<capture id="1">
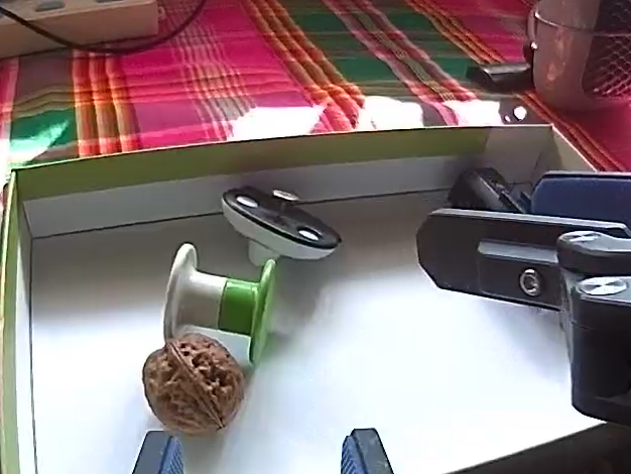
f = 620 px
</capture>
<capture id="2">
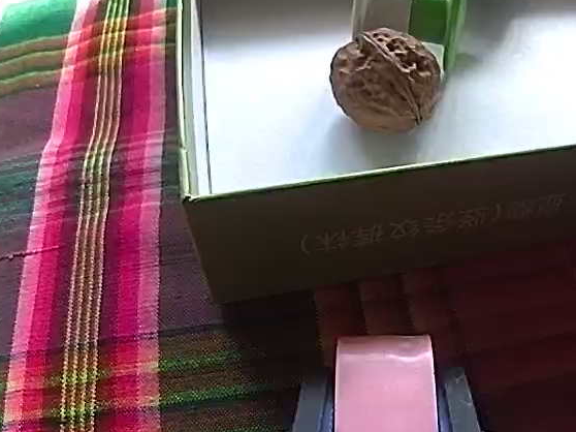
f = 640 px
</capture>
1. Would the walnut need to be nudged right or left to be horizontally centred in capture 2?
left
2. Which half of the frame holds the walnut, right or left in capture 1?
left
